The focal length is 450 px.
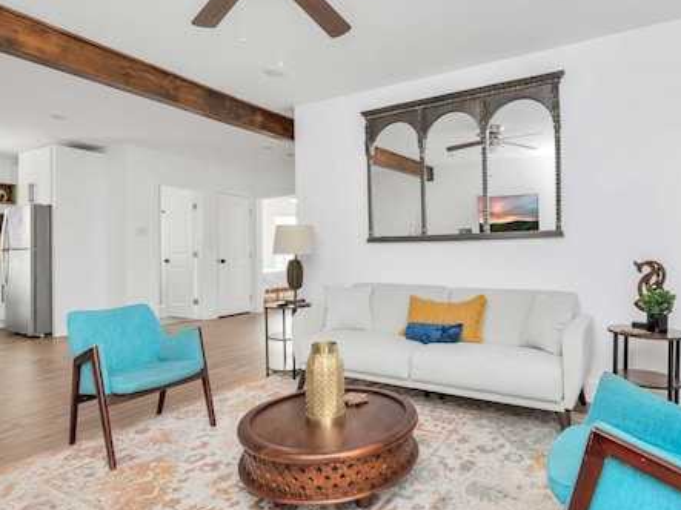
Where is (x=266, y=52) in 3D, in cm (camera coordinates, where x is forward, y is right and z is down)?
(351, -55, -155)

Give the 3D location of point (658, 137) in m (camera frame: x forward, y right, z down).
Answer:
(2.89, 2.17, -0.80)

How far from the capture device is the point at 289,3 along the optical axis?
2.79 meters

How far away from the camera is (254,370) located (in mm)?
4218

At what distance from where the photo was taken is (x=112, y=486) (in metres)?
2.23

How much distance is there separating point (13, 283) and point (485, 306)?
6.38 metres

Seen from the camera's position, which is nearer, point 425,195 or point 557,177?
point 557,177

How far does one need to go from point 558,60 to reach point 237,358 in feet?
13.0

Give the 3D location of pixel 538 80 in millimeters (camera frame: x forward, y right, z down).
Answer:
(3326, 1524, -1337)

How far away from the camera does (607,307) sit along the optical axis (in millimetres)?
3066

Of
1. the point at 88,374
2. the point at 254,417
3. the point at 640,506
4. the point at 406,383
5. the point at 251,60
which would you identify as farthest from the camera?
the point at 251,60

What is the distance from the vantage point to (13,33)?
9.98ft

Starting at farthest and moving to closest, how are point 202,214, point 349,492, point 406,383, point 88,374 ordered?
point 202,214, point 406,383, point 88,374, point 349,492

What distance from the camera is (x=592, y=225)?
3139 millimetres

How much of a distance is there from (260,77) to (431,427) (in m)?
3.20

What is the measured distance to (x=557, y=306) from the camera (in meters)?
2.88

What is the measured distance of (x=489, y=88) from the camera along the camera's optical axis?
3.55 m

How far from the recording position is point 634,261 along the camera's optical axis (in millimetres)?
2964

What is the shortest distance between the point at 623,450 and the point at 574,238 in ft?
7.86

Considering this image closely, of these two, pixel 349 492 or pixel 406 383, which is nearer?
pixel 349 492

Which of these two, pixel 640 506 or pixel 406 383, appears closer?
pixel 640 506

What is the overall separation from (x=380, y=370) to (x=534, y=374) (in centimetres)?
104

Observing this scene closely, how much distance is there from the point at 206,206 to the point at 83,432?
16.4 feet
